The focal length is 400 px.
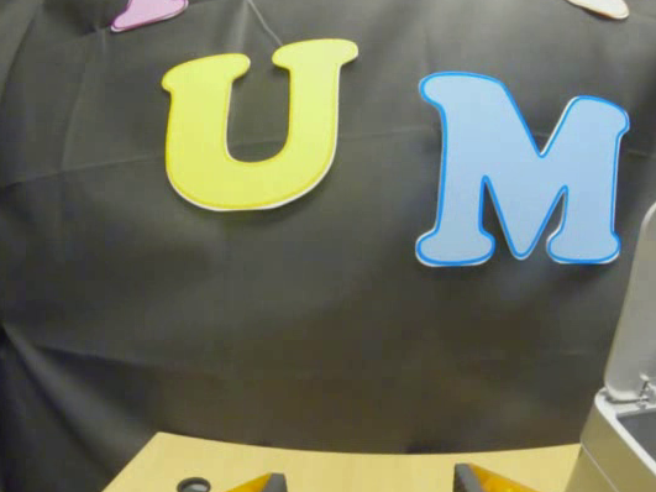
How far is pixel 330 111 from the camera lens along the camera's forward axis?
60.9 centimetres

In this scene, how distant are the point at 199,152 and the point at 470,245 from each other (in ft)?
1.55

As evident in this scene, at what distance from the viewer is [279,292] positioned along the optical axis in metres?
0.62

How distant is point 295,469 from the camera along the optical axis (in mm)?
599

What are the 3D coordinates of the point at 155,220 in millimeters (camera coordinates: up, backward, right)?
(58, -648, -302)

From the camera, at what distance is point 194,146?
63.6 centimetres

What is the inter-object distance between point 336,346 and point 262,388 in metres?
0.16

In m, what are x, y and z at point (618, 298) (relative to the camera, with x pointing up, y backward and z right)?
(-0.084, -0.547, 0.501)

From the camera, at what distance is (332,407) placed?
62.1 centimetres

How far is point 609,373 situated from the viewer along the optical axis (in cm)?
26.7

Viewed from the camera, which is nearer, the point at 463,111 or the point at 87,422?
the point at 463,111

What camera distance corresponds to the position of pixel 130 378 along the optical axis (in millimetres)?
671

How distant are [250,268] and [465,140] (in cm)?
41.2

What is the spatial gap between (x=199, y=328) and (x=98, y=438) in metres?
0.45

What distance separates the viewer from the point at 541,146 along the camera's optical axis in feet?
1.84

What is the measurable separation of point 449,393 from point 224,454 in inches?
17.67

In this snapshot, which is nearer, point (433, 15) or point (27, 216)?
point (433, 15)

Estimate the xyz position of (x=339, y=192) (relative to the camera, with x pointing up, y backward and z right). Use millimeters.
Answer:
(95, -609, 16)

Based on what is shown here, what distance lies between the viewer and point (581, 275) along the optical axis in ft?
1.83

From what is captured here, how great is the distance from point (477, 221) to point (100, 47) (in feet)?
2.89
